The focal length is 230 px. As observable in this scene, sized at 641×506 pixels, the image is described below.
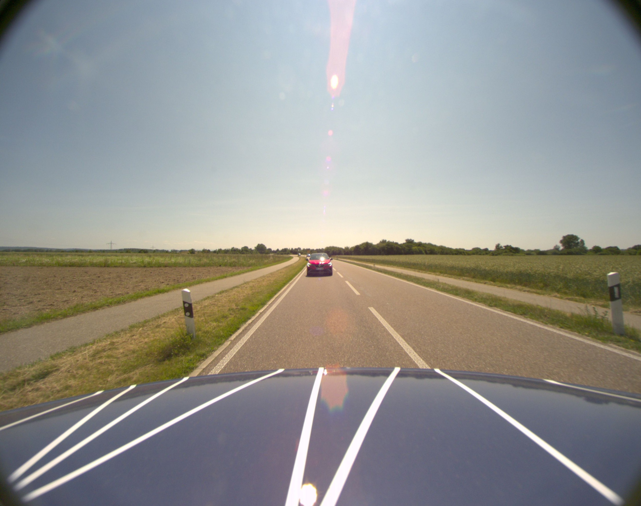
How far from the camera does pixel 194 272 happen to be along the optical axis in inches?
974

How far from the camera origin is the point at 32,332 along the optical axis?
5.93 m

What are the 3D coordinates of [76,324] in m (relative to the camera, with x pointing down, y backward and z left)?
(2.02, -6.61, 7.22)

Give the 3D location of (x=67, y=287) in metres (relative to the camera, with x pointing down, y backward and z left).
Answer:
(1.95, -13.70, 15.45)

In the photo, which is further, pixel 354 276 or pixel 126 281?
pixel 126 281

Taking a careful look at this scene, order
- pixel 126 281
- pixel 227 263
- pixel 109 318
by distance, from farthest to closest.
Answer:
pixel 227 263
pixel 126 281
pixel 109 318

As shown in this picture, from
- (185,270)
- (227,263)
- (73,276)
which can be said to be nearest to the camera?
(73,276)

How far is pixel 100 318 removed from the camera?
23.4 feet

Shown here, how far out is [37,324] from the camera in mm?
6213

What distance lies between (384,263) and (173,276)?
3023cm

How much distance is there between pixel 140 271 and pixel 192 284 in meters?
17.7

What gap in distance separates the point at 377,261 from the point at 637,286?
34976 mm

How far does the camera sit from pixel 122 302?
353 inches

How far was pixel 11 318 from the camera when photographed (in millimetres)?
7688

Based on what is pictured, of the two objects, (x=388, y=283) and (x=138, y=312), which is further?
(x=388, y=283)

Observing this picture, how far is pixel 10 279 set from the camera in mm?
17977

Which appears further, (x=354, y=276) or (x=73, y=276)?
(x=73, y=276)

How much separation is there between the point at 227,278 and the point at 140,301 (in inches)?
352

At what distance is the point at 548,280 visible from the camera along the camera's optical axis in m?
11.4

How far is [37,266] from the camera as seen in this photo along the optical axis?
29231 millimetres

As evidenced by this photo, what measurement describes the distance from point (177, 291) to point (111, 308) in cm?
386

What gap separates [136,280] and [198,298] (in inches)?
451

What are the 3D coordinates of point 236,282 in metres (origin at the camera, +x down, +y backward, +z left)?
(1.91, -16.26, 6.13)
